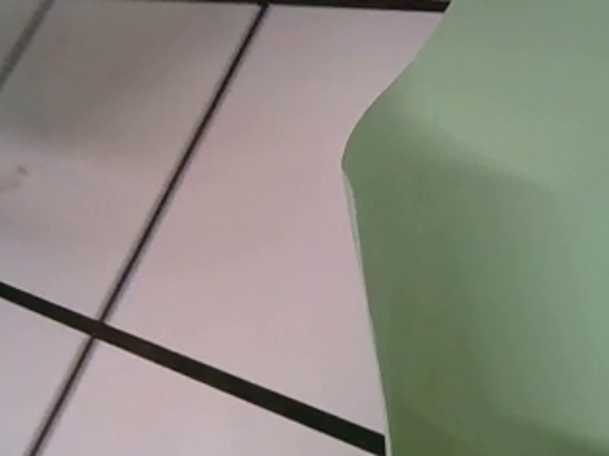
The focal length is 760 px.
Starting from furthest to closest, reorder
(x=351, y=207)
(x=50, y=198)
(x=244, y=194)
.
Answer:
(x=50, y=198)
(x=244, y=194)
(x=351, y=207)

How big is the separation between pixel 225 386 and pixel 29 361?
0.204 feet

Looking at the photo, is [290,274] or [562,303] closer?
[562,303]

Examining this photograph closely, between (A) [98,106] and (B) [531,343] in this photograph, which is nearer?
(B) [531,343]

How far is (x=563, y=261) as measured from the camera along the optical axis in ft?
0.437

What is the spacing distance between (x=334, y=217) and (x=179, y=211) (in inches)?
1.79

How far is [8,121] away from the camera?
25.2 cm

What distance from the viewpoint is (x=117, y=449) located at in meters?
0.171

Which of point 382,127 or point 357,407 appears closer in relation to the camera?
point 357,407

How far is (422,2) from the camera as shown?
0.185 m

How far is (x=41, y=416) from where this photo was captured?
0.187 meters

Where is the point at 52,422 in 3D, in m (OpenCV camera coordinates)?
(-0.059, 0.046, 0.184)

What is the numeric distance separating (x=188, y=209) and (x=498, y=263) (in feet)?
0.277

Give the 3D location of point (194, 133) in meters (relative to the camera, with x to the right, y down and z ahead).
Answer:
(-0.029, -0.025, 0.205)

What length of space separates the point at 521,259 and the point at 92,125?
0.141 meters

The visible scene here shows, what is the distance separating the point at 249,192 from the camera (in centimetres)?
18.5

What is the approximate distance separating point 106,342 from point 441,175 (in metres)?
0.090

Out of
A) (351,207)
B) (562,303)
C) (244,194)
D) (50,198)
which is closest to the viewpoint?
(562,303)

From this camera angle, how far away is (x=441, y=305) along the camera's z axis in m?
0.144

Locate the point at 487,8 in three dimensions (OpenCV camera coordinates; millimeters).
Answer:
(42, -50, 170)

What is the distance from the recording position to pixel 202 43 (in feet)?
0.724

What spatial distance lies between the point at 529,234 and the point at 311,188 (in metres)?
0.056

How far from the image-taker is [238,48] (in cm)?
21.2
